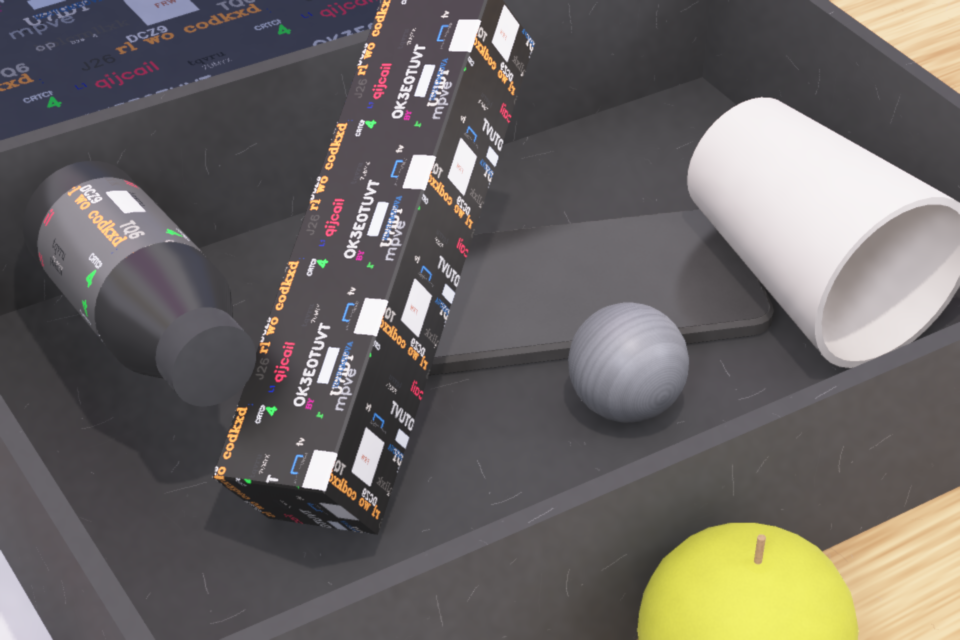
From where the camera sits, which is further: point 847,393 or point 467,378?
point 467,378

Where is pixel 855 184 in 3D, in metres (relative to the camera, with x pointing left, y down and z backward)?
(-0.134, -0.048, -0.717)

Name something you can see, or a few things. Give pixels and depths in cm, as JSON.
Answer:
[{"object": "bottle", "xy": [139, 281], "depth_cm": 66.3}, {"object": "ball", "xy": [628, 362], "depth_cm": 69.4}]

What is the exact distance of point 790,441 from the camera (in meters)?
0.630

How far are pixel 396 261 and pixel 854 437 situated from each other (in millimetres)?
160

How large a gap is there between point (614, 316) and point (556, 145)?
16.9cm

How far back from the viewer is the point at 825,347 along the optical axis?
72.6cm

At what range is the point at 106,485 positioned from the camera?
694 millimetres

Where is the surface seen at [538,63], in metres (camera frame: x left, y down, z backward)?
(-0.024, -0.107, -0.838)

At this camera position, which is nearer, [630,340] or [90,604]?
[90,604]

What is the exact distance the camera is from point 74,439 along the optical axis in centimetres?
71.1

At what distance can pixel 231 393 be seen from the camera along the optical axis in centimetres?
66.4

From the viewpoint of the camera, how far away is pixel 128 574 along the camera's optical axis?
662 millimetres

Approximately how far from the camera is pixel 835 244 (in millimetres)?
705

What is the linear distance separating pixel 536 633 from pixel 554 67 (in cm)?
30.5

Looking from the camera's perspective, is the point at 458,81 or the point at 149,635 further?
the point at 458,81

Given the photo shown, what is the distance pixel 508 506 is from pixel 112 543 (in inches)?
5.29

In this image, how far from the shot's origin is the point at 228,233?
2.624 ft
